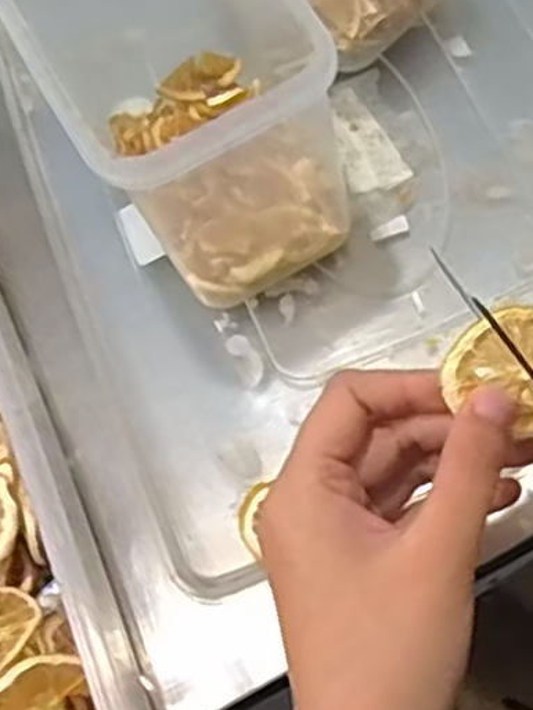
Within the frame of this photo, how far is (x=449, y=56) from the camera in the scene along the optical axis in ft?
1.50

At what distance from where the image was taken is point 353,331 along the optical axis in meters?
0.42

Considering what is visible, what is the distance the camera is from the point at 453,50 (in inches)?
17.94

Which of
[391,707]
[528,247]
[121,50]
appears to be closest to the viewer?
[391,707]

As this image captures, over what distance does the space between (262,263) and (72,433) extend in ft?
0.38

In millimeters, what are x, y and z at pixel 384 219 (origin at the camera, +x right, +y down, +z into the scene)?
(56, -64, 436)

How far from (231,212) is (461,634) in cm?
22.0

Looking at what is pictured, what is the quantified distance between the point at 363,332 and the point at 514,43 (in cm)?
16.7

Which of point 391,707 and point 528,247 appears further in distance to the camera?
point 528,247

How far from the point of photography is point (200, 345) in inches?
16.88

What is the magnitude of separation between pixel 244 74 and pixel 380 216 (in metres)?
0.09

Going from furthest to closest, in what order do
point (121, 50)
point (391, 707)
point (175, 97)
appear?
1. point (121, 50)
2. point (175, 97)
3. point (391, 707)

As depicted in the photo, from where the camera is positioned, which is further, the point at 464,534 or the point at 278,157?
the point at 278,157

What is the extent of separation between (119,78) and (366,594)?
0.34 meters

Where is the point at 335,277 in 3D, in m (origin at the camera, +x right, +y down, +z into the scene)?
(0.033, -0.036, 0.431)

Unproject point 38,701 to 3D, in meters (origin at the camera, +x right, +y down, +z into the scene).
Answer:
(-0.079, 0.123, 0.341)

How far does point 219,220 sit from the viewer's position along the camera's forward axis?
0.41 metres

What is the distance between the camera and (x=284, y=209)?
0.41 meters

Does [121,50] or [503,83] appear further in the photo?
[121,50]

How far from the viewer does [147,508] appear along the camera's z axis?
0.41 m

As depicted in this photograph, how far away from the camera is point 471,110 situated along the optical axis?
445 mm

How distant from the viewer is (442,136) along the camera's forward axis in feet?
1.46

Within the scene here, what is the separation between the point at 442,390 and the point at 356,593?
0.229 ft
